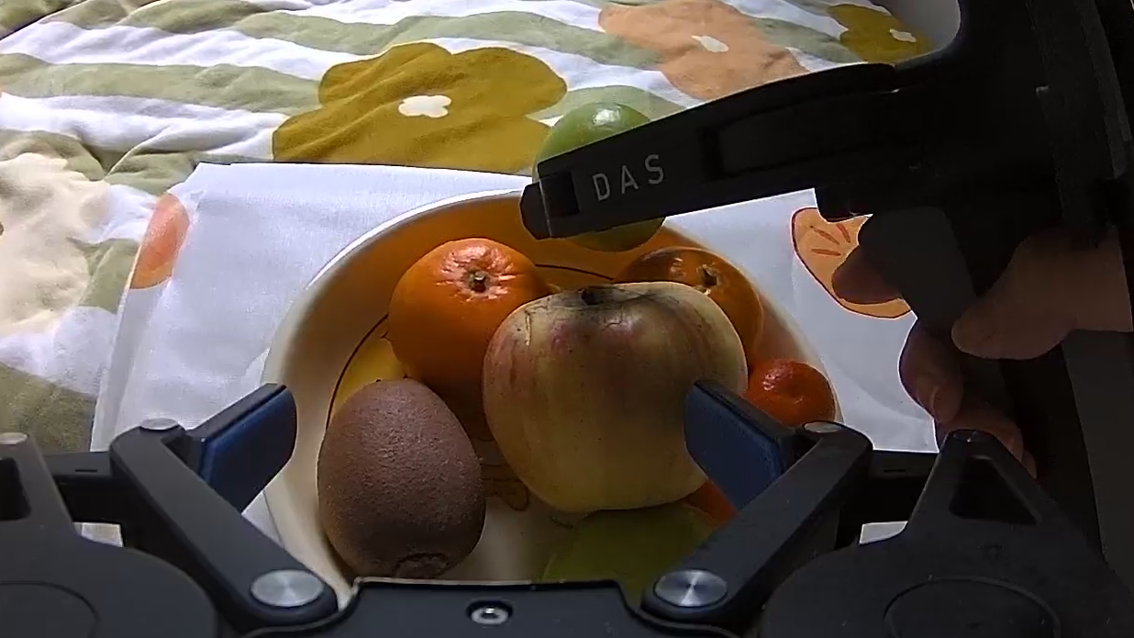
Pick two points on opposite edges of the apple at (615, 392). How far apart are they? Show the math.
Real size ~ 5.8 cm
Edges: (604, 285), (627, 508)
Apparent size = sqrt((627 - 604)**2 + (508 - 285)**2) = 224 px
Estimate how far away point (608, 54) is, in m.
0.777
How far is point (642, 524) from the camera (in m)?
0.167
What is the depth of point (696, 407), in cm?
12.9
